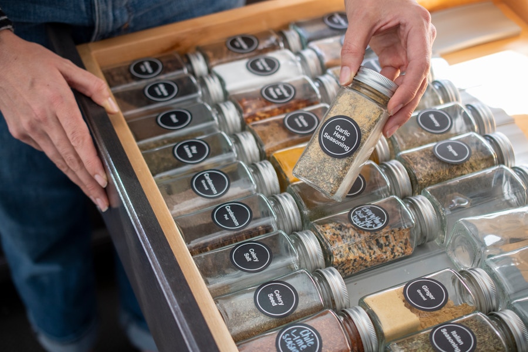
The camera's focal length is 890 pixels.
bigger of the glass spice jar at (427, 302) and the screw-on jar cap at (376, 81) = glass spice jar
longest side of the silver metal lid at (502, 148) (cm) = 4
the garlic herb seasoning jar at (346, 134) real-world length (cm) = 11
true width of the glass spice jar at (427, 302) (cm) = 4
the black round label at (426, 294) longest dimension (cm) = 4
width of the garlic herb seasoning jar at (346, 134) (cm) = 5
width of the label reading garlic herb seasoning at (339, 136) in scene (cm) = 4
